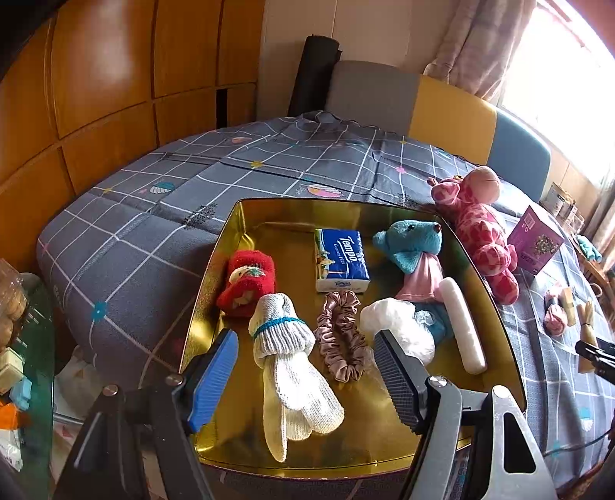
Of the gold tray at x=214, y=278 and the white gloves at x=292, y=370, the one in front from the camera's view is the white gloves.
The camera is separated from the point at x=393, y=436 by 139 millimetres.
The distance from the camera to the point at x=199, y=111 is 837 millimetres.
